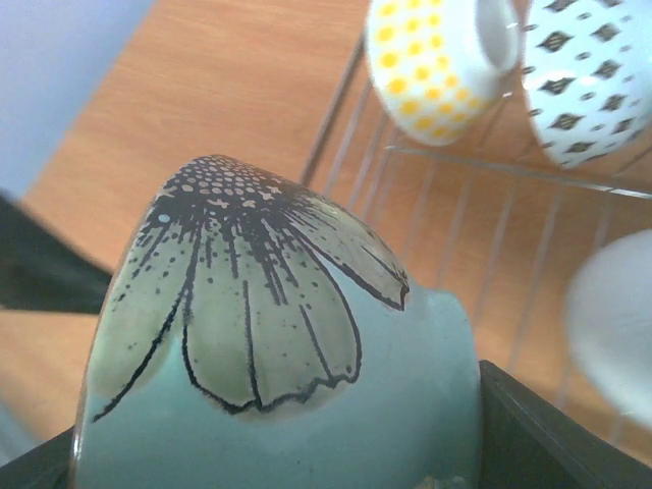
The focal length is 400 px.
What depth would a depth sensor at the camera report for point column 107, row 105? Point column 107, row 105 sits about 50.0 cm away.
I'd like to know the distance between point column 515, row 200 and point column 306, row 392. 29.5 cm or so.
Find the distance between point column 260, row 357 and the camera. 6.3 cm, roughly.
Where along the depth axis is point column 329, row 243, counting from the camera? It's 8.1 cm away.
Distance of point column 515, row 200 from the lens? 31.0 cm or so.
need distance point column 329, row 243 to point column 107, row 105 Somewhere around 52.9 cm.
